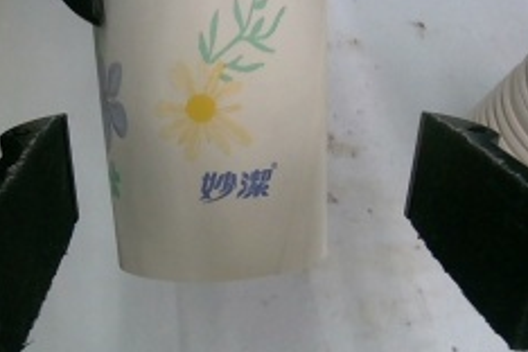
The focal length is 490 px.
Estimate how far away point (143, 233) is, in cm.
10.6
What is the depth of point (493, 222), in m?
0.07
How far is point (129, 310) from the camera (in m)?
0.20
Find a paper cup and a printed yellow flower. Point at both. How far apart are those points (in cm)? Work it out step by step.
Paper cup: at (210, 34), depth ~ 8.8 cm
Printed yellow flower: at (201, 125), depth ~ 9.7 cm
Offset across the image ~ 1.6 cm
Depth offset = 9.7 - 8.8 = 0.9 cm
Straight-line distance = sqrt(offset across the image**2 + depth offset**2) = sqrt(1.6**2 + 0.9**2) = 1.8 cm
